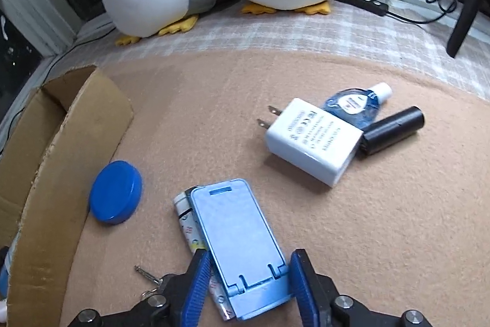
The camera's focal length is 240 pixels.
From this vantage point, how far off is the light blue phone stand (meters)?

0.124 m

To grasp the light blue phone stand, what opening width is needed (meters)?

0.035 m

